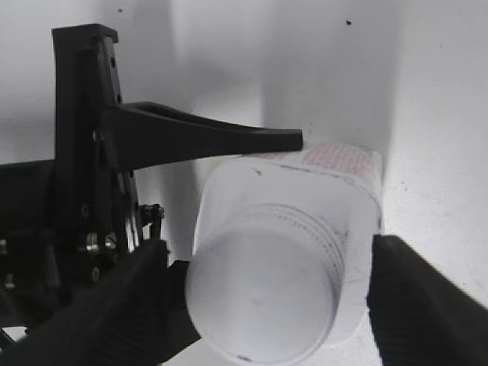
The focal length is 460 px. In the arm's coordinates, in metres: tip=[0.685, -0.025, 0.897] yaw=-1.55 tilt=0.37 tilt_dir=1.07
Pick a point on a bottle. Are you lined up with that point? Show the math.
Bottle: at (287, 225)
Where the gripper would land: (269, 272)
Offset right in the image ≈ 0.005 m
Offset up in the image ≈ 0.015 m
Image right, in the arm's axes = (cos(yaw), sin(yaw)) = (cos(-1.55), sin(-1.55)) = (0.021, -1.000)
Image up, in the arm's axes = (-sin(yaw), cos(yaw)) = (1.000, 0.021)
Move = offset right × image right + offset up × image up = 0.005 × (0.021, -1.000) + 0.015 × (1.000, 0.021) = (0.015, -0.005) m
Goal = tip + move = (0.685, -0.025) + (0.015, -0.005) = (0.700, -0.030) m
Length of the move = √(0.015² + (-0.005)²) = 0.016 m
Lined up (within 0.02 m)? 0.016 < 0.02, so yes
